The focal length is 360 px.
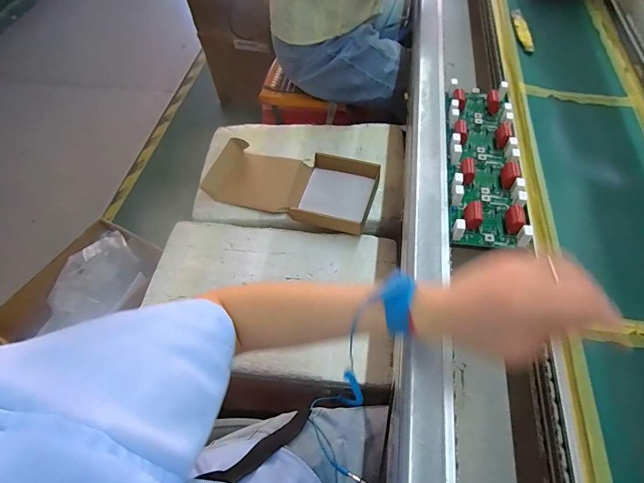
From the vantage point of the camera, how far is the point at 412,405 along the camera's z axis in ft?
1.056

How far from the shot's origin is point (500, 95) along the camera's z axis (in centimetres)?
55.8

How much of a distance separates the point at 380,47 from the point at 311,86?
20.4cm

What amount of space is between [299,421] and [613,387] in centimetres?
36.7

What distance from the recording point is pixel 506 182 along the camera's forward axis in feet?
1.523

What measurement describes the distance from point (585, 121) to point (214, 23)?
151.5 centimetres

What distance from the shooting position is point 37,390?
0.151 metres

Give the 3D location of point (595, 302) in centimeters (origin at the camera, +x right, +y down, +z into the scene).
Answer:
(18.0, 4.0, 23.1)

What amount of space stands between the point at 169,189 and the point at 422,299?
5.786 feet

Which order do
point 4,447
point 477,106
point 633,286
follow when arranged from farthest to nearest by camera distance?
point 477,106
point 633,286
point 4,447

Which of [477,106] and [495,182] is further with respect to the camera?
[477,106]

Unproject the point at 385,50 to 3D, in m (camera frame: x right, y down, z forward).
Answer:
(0.160, -0.479, 0.924)

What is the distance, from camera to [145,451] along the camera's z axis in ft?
0.574

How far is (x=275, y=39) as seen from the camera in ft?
3.218

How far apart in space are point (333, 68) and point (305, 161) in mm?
282

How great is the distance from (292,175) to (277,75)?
1.655 ft

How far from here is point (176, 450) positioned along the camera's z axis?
0.657 feet

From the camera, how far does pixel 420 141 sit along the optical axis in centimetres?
51.6

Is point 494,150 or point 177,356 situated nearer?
point 177,356

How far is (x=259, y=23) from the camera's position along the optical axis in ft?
5.047

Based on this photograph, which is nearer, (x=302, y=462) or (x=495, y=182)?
(x=302, y=462)

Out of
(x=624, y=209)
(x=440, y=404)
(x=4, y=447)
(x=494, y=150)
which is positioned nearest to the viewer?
(x=4, y=447)

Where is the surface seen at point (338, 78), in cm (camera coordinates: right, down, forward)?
(4.5, -42.1, 95.1)
